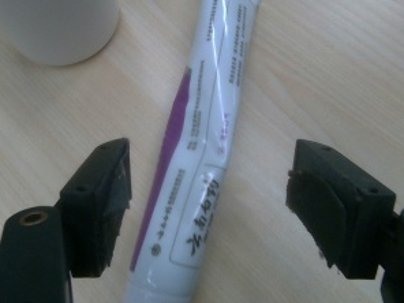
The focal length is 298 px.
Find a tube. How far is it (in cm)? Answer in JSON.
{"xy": [195, 160], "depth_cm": 13.7}
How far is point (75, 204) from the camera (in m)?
0.07
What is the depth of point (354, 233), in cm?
6.9
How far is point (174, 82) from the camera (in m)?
0.18
